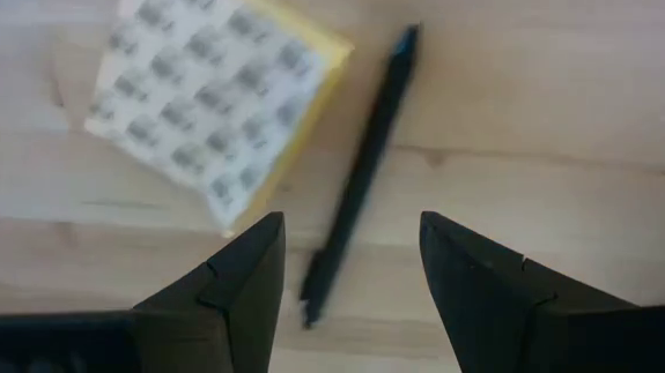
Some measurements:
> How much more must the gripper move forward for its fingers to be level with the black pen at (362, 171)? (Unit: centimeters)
4.4 cm
